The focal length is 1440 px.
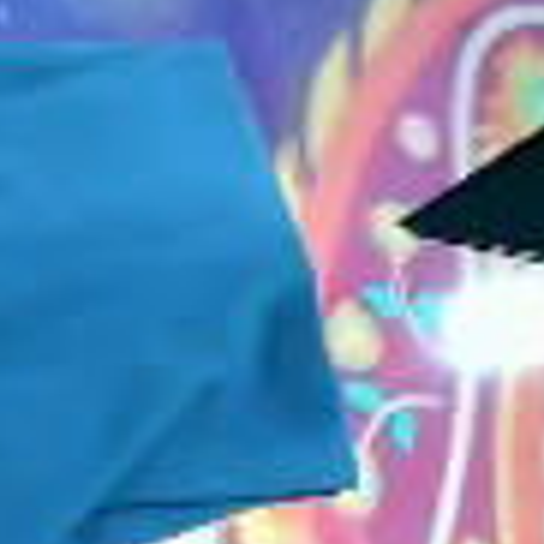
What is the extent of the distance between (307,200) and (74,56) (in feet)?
0.43

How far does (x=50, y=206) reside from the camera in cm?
54.8

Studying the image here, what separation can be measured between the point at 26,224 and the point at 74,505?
0.349 ft

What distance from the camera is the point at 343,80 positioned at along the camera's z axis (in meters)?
0.69

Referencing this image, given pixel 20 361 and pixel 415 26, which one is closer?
pixel 20 361

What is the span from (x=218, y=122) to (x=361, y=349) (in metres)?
0.12

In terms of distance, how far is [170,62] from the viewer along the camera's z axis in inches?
24.12

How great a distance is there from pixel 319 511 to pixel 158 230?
0.14 metres

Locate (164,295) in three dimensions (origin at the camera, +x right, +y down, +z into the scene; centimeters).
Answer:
(-4.2, 1.0, 56.9)

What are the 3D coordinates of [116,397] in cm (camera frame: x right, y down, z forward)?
(-5.9, 4.8, 54.9)

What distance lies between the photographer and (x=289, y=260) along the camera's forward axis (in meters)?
0.62

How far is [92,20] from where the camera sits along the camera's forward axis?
24.14 inches

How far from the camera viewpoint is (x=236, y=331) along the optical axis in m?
0.59

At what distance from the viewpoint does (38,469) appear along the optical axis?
1.725 ft

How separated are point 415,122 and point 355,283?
9.9 cm

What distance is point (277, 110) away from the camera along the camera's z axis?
2.168 ft

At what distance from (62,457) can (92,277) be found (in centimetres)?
6.9

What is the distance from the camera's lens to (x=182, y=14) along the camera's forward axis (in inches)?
25.31

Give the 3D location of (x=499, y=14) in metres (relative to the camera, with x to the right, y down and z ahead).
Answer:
(0.119, -0.134, 0.770)
